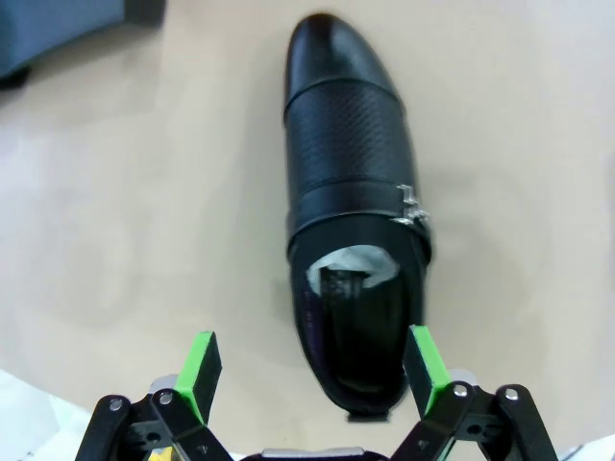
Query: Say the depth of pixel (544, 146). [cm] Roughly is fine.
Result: approx. 23 cm
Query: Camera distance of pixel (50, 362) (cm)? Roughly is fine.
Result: approx. 34 cm
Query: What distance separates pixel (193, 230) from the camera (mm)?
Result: approx. 281 mm
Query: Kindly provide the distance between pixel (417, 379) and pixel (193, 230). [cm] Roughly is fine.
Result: approx. 22 cm
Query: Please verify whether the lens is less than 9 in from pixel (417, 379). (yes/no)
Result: yes
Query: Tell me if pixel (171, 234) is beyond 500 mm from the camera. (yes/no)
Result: no
